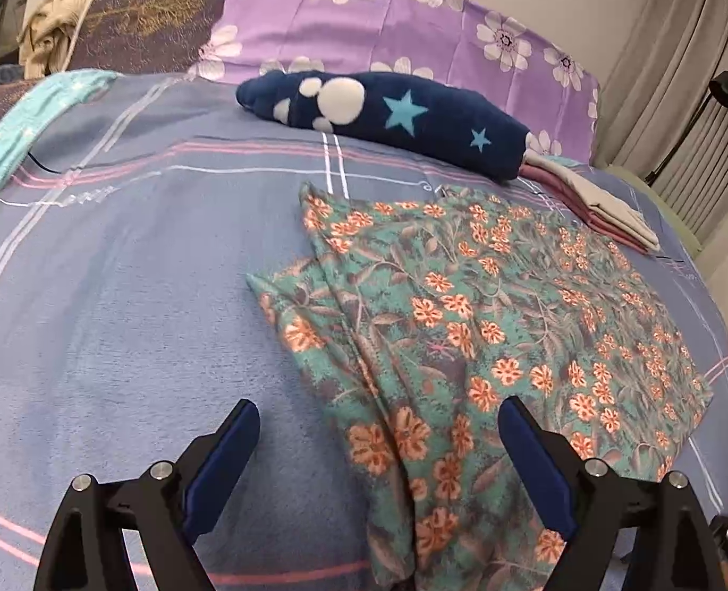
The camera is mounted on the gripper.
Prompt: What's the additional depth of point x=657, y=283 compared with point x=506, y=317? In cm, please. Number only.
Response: 17.3

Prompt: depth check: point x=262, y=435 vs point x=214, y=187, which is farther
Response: point x=214, y=187

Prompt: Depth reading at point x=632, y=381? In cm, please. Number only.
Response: 18.4

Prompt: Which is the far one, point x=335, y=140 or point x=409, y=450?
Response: point x=335, y=140

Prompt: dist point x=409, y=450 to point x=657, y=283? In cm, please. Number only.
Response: 52.4

